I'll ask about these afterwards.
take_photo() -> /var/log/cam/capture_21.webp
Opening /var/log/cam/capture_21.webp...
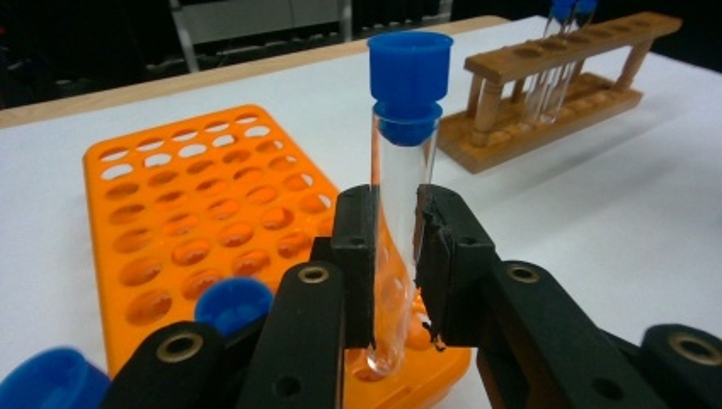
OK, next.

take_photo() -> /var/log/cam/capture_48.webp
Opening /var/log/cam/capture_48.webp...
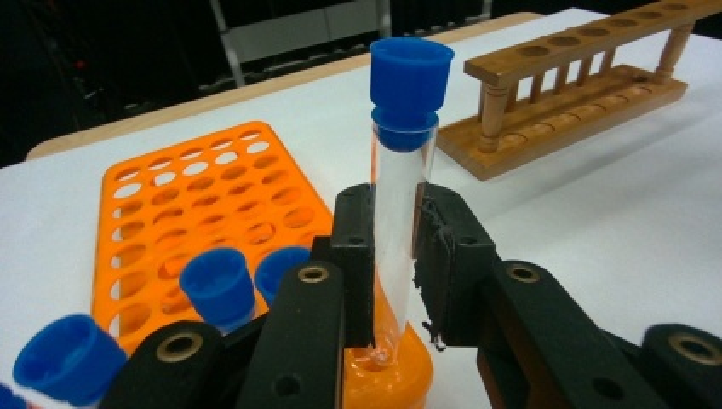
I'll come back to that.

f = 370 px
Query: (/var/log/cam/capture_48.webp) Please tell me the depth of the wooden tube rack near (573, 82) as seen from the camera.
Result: 0.368 meters
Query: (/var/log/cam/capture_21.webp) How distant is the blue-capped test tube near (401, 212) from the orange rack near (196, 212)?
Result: 0.156 meters
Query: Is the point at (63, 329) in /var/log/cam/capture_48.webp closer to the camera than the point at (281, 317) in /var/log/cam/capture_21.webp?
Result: no
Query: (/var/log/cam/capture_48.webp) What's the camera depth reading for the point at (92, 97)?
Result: 1.479 meters
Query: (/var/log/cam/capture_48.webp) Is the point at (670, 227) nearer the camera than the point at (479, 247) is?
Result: no
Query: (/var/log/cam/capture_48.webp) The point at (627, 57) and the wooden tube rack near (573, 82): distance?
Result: 0.130 meters
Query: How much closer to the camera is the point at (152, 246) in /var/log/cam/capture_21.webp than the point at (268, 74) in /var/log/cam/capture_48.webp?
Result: 1.919 meters
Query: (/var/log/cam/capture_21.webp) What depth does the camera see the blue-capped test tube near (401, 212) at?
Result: 0.078 meters
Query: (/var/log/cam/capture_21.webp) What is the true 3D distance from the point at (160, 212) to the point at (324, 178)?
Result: 0.091 meters
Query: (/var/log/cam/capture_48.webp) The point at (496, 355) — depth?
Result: 0.072 meters
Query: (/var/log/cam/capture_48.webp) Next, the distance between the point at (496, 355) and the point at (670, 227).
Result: 0.240 meters
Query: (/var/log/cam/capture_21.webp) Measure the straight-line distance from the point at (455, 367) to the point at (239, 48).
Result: 2.304 meters
